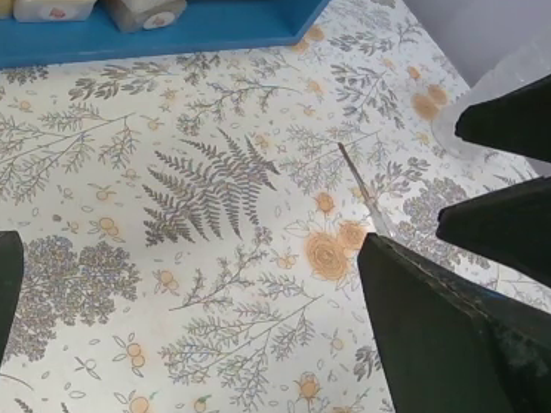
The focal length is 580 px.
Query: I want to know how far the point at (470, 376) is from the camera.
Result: approximately 0.098 m
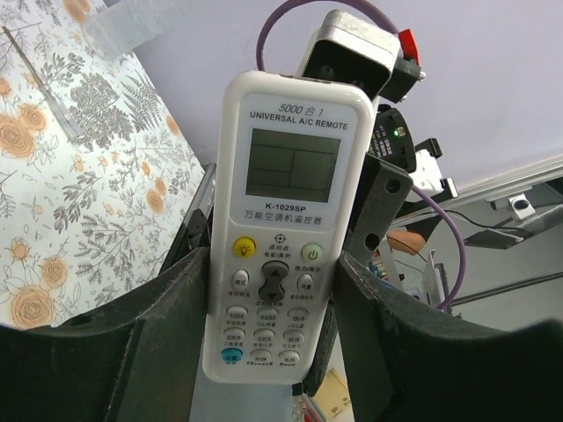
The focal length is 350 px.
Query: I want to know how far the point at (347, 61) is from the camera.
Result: approximately 0.173 m
